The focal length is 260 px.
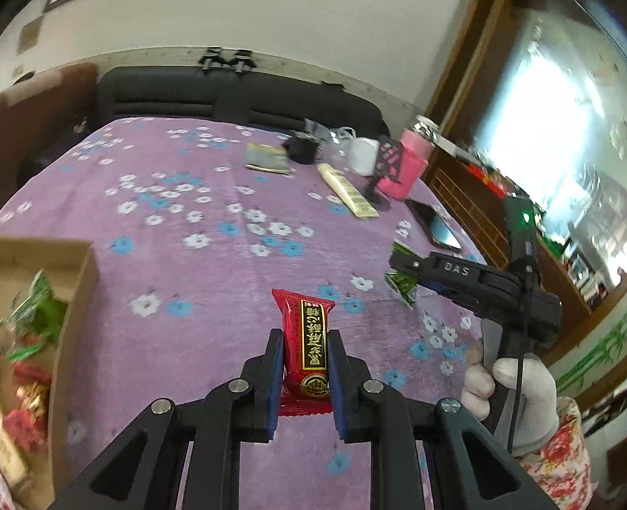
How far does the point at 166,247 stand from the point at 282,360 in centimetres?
20.2

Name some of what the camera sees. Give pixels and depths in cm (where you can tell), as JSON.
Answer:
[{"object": "purple flowered tablecloth", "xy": [207, 299], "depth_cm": 20.8}, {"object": "black-and-gold label", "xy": [307, 341], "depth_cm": 10.5}, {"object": "open brown cardboard box", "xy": [74, 283]}]

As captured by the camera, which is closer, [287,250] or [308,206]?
[287,250]

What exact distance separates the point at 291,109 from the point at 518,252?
138.9 centimetres

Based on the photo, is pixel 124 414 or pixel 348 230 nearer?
pixel 124 414

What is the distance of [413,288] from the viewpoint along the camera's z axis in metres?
0.25

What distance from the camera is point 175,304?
193 millimetres

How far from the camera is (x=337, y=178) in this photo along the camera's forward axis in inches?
17.26

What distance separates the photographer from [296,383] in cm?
9.4

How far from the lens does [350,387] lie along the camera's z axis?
75 mm

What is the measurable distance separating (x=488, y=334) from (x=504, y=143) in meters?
1.55

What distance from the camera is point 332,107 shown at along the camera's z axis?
130.9 cm

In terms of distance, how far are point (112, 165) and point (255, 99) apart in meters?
1.10

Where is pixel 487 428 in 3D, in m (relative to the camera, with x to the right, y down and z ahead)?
(0.140, 0.131, 0.129)

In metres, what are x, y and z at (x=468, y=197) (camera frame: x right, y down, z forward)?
(0.721, -0.273, 1.008)

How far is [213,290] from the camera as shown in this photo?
0.22 meters

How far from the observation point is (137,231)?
232mm

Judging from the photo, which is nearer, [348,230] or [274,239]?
[274,239]
